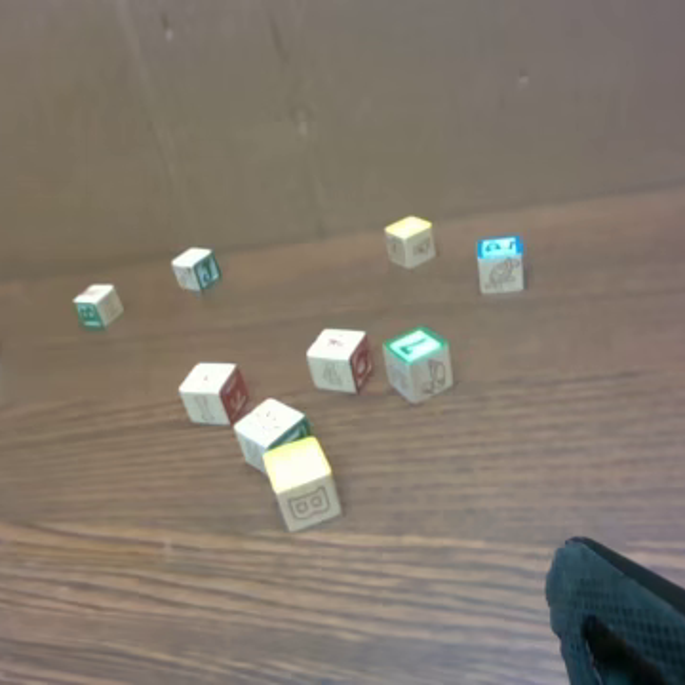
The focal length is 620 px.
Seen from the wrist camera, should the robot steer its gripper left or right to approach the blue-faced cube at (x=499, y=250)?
Right.
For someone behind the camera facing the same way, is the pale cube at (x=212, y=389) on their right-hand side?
No.
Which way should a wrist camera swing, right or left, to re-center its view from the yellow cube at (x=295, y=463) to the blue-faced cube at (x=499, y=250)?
Right.
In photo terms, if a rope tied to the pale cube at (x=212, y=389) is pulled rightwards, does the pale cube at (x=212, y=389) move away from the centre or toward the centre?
Toward the centre.
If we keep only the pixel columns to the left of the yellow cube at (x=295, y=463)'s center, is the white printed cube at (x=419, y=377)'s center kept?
No.
